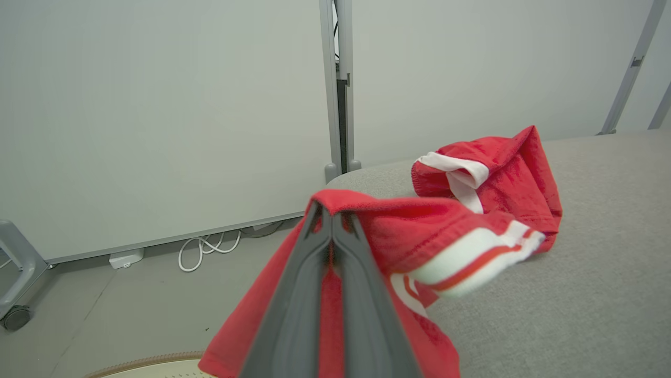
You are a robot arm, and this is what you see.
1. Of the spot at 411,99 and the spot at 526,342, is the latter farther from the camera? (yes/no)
No
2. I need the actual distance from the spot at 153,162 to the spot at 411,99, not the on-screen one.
Roughly 752 mm
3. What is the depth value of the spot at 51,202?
Roughly 673 mm
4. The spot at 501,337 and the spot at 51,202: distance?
Roughly 1041 mm
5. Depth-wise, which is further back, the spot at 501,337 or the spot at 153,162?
The spot at 153,162
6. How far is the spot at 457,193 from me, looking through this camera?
Roughly 329 mm
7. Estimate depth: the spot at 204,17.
Roughly 556 mm
